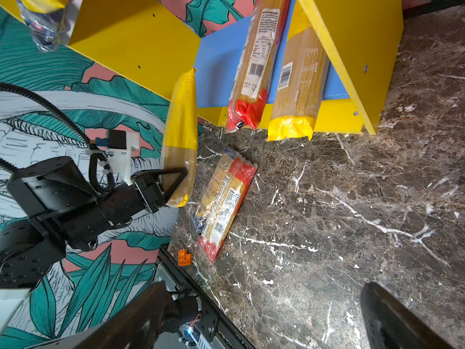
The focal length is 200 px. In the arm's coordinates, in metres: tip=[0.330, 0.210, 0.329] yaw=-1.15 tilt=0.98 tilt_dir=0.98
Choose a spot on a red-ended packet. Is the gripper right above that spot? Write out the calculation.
Red-ended packet: at (236, 182)
Going straight down, the gripper lands at: (378, 261)
Offset right in the image ~ -0.305 m
Offset up in the image ~ 0.177 m
Image right, in the arm's axes = (cos(yaw), sin(yaw)) = (cos(-1.15), sin(-1.15)) = (0.408, -0.913)
Image up, in the arm's axes = (-sin(yaw), cos(yaw)) = (0.913, 0.408)
Move = offset right * image right + offset up * image up = -0.305 * (0.408, -0.913) + 0.177 * (0.913, 0.408) = (0.037, 0.351) m
Target = tip + move = (0.330, 0.210) + (0.037, 0.351) = (0.367, 0.561) m
Distance to move = sqrt(0.037**2 + 0.351**2) = 0.353 m
Lined up (within 0.02 m)? 0.353 >= 0.02, so no
